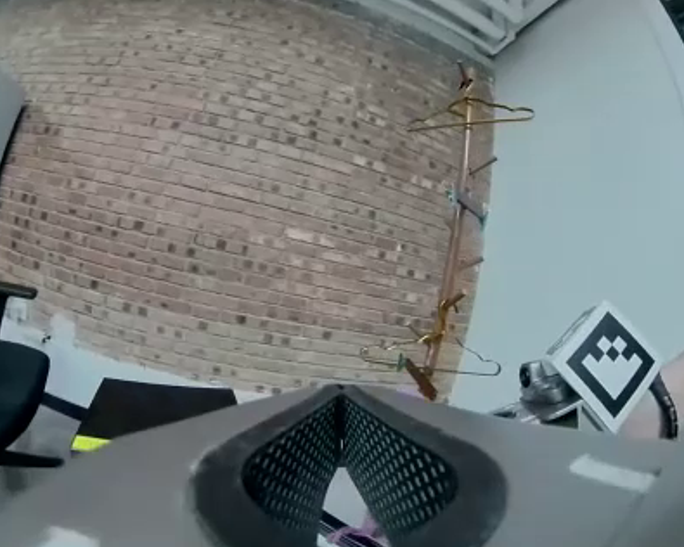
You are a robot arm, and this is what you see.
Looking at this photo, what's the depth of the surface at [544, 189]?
roughly 105.1 cm
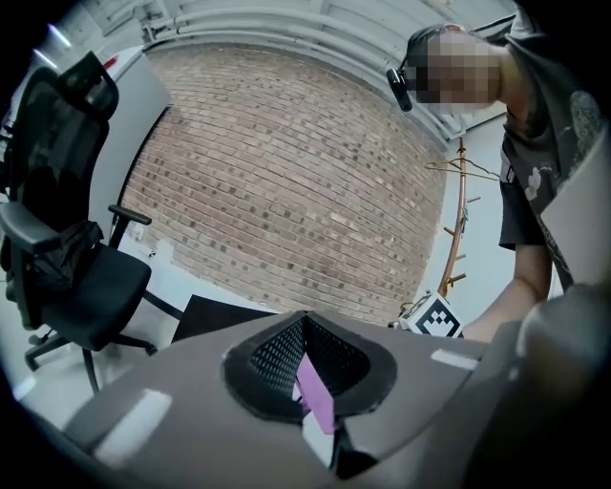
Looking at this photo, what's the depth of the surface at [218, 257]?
roughly 82.1 cm
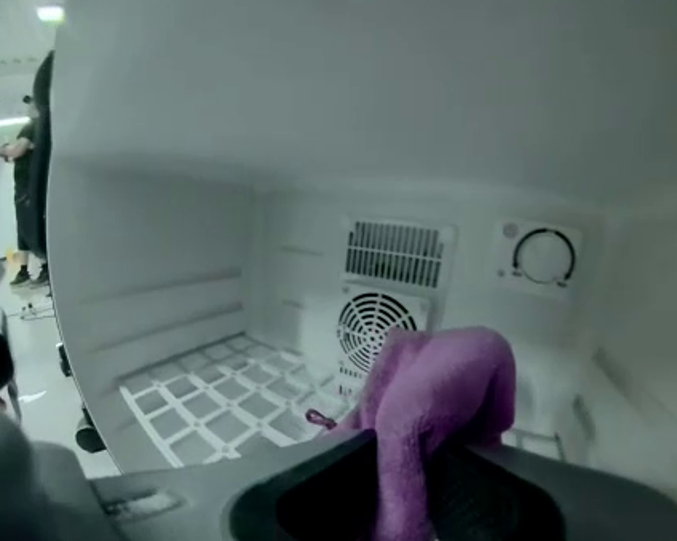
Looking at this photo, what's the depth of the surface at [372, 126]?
roughly 12.0 cm
